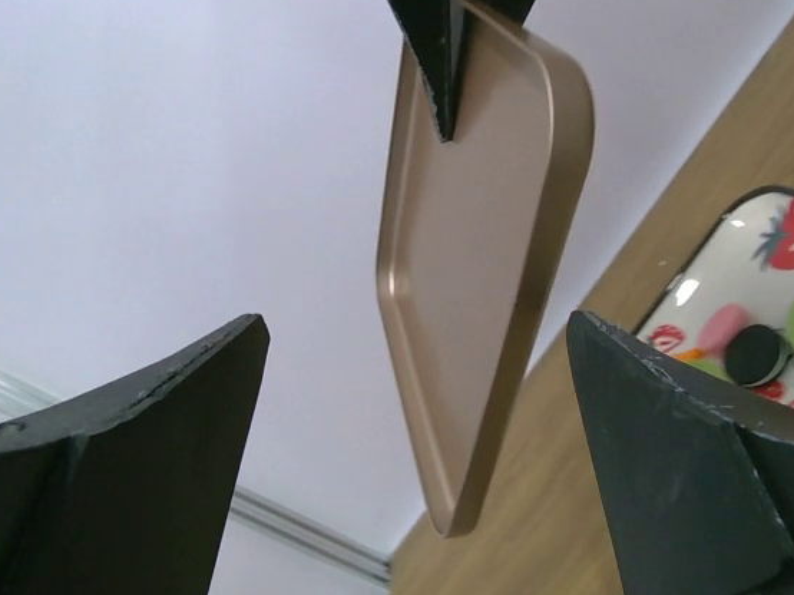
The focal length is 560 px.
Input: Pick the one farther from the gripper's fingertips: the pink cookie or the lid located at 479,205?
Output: the pink cookie
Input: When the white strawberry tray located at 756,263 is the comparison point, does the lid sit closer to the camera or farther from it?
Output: closer
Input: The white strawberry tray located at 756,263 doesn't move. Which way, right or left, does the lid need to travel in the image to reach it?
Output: right
